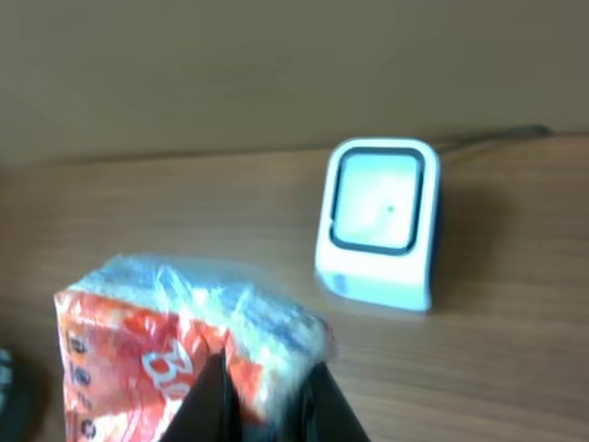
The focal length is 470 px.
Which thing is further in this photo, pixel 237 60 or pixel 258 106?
pixel 258 106

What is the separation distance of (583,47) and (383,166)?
0.536 ft

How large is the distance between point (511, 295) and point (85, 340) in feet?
1.151

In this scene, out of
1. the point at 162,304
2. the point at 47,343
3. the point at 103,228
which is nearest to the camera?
the point at 162,304

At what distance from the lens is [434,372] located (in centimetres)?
37.8

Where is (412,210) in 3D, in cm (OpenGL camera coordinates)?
(9.0, 0.9, -36.6)

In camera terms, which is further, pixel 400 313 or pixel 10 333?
pixel 10 333

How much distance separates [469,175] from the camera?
1.456 feet

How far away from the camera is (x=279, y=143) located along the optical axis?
0.536 meters

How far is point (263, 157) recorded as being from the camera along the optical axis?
1.807 feet

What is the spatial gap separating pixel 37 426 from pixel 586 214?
569mm

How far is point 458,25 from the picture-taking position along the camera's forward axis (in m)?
0.346

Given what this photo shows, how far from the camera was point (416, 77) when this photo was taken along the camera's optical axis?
40.2 centimetres

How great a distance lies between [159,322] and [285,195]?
0.413 meters

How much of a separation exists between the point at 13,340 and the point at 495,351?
54.0 cm

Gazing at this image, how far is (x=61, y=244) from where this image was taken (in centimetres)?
61.9

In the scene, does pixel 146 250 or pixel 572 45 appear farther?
pixel 146 250

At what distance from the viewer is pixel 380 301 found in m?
0.410

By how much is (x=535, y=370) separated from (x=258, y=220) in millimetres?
289

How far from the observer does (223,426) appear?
6.6 cm

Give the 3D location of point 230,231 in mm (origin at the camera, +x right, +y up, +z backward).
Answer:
(-71, -12, -519)

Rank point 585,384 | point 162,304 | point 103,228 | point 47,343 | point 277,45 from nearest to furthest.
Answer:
1. point 162,304
2. point 585,384
3. point 277,45
4. point 47,343
5. point 103,228

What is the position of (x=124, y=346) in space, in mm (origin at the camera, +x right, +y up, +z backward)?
(-40, -30, -110)
